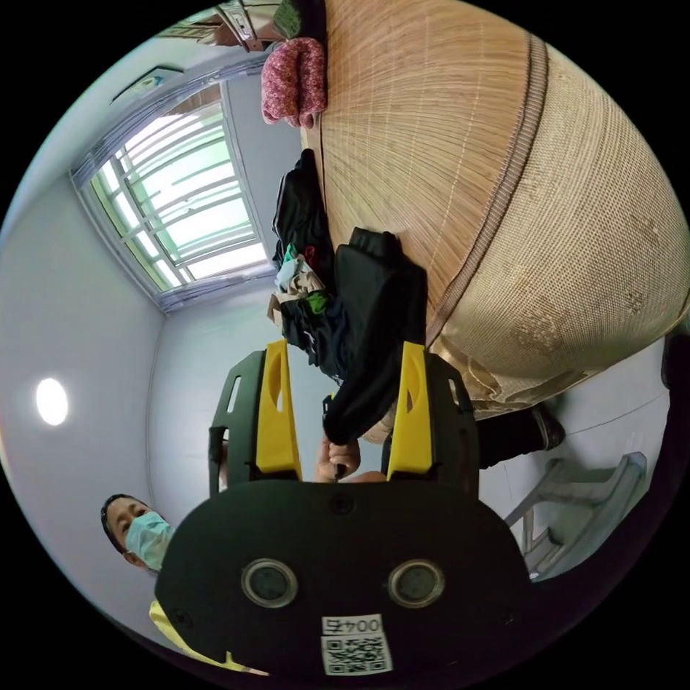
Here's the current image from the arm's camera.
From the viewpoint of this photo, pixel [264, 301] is 2.41 m away.
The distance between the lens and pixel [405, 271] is 0.18 m.
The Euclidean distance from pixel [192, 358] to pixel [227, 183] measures 1.94 m.
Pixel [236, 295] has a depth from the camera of 2.46 m.
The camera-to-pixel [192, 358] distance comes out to 2.01 m.
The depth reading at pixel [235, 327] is 2.23 m.
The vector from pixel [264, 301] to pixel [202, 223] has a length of 1.25 m.
